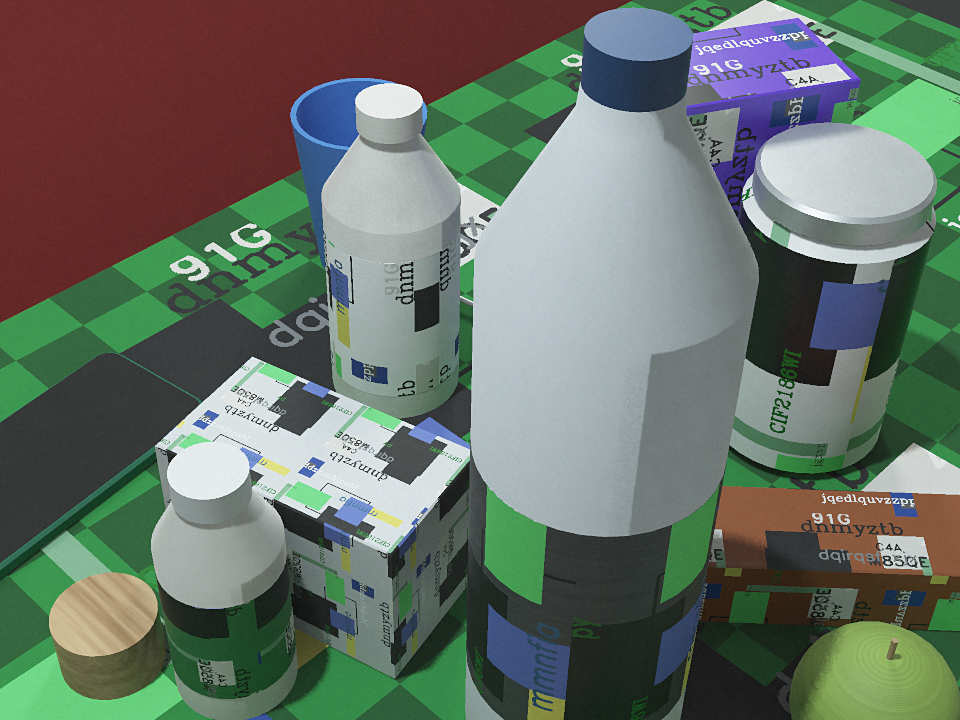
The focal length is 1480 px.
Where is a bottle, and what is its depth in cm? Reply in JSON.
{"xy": [603, 396], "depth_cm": 43.7}
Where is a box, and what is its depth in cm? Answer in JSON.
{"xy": [346, 507], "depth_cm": 58.9}
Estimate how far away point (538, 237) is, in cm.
43.0
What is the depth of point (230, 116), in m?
1.151
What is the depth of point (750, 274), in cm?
44.7
